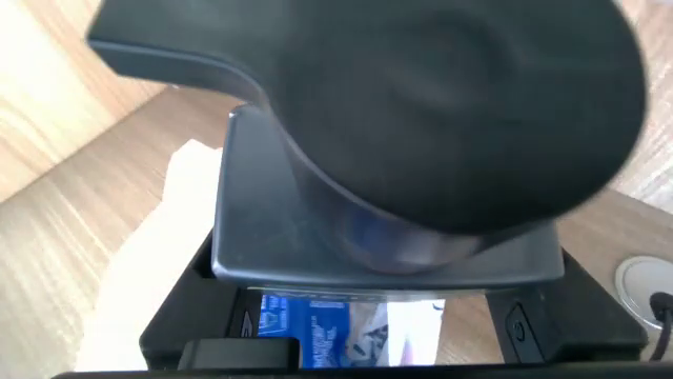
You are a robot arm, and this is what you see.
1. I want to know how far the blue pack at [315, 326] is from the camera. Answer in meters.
0.236 m
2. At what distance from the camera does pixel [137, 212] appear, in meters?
0.375 m
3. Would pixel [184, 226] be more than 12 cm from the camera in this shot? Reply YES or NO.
YES
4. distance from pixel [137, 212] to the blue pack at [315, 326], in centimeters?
25.6 cm
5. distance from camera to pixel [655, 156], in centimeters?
27.6 cm
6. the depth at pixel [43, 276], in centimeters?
34.0 cm
